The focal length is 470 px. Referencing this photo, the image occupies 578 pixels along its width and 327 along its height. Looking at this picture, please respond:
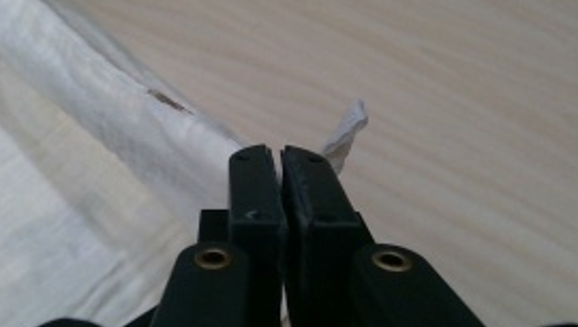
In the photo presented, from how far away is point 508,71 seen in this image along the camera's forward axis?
0.806 ft

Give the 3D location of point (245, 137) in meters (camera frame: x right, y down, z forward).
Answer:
(-0.021, -0.012, 0.212)

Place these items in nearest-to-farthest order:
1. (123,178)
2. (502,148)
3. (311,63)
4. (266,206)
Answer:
(266,206) < (123,178) < (502,148) < (311,63)

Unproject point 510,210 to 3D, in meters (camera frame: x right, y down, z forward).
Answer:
(0.087, 0.019, 0.199)

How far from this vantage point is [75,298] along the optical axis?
0.542 ft

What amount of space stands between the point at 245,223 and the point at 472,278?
0.132m

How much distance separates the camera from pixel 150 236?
0.595 ft

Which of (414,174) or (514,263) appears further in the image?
(414,174)

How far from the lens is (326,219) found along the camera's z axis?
76 mm

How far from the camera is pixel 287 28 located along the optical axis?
0.258 metres

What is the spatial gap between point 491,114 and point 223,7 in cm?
15.3

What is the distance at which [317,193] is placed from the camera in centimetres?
8.5

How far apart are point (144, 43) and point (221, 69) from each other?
0.048 meters

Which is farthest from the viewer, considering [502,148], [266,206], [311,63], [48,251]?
[311,63]

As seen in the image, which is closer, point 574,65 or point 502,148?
point 502,148

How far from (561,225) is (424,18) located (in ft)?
0.428

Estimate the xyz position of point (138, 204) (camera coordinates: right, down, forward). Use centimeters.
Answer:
(-6.3, 1.7, 18.9)

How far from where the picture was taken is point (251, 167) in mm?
96

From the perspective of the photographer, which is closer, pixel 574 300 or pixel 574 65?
pixel 574 300

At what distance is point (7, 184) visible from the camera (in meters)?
0.190

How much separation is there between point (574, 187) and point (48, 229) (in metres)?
0.217

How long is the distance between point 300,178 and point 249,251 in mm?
21

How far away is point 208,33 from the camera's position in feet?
0.831
